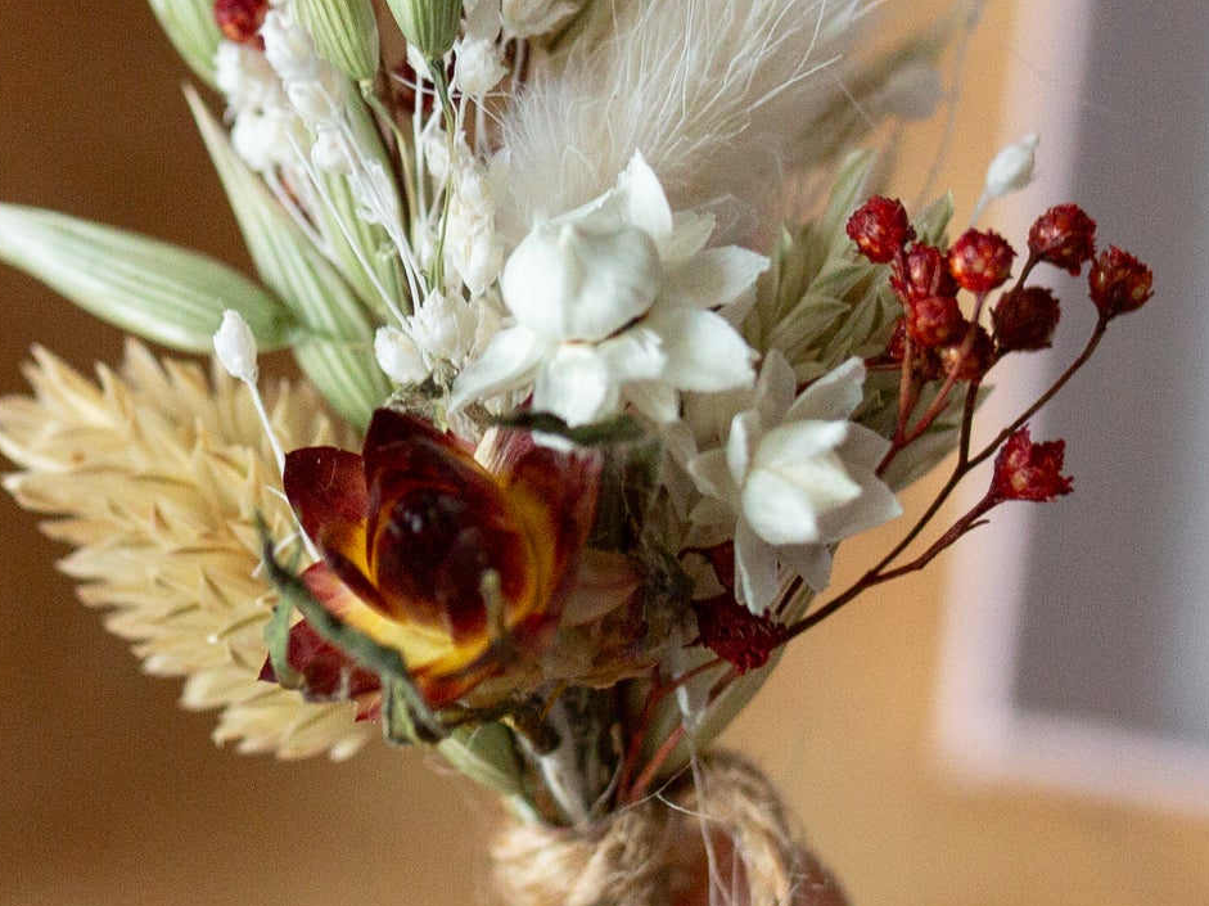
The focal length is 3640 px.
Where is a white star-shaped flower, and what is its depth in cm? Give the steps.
Pixel: (617, 311)
Edges: (455, 386), (754, 251)
Span in pixels = √((754 − 455)² + (386 − 251)²) = 328 px
Actual span ≈ 1.9 cm
Distance = focal length × actual span / span in pixels = 3640 × 1.9 / 328 = 21.1 cm
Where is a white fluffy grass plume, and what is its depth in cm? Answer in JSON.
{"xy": [725, 16], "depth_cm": 22.2}
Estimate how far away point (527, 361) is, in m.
0.209
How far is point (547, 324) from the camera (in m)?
0.206
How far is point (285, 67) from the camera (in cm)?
21.6
